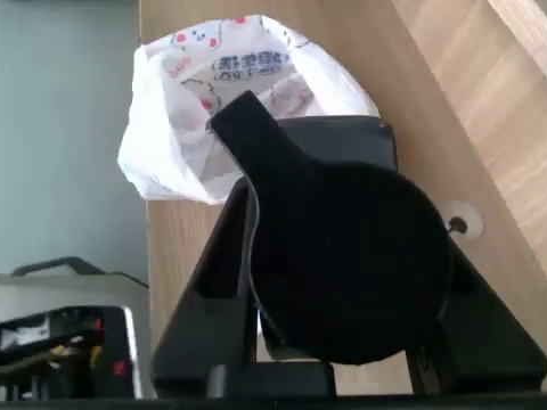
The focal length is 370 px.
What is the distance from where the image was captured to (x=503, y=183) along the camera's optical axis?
50.8 cm

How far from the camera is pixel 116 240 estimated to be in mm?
1183

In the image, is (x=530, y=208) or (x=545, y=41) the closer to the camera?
(x=545, y=41)

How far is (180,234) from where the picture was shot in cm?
42.7

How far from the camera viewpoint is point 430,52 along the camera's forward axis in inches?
25.22

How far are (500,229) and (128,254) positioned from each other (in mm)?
1023

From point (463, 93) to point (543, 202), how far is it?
0.212 m

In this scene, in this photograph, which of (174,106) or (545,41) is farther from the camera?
(174,106)

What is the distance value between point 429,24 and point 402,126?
0.214m

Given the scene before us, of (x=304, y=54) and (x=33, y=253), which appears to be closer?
(x=304, y=54)

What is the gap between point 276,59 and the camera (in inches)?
21.37

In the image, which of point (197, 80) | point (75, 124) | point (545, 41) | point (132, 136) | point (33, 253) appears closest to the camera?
point (545, 41)

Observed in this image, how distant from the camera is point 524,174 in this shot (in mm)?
474

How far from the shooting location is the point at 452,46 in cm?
58.6

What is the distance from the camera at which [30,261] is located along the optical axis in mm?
1113

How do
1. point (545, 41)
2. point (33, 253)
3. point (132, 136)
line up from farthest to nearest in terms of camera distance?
point (33, 253) > point (132, 136) > point (545, 41)

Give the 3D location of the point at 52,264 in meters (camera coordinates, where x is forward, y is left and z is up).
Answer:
(1.096, 0.641, -0.174)

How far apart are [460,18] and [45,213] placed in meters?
1.231

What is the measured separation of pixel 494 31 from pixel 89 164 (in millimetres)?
1238

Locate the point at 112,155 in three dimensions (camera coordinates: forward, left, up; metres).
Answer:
(1.331, 0.571, 0.176)

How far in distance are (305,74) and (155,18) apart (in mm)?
306

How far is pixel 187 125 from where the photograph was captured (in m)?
0.478

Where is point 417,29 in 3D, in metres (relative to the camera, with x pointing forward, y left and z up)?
(0.667, -0.264, 0.323)
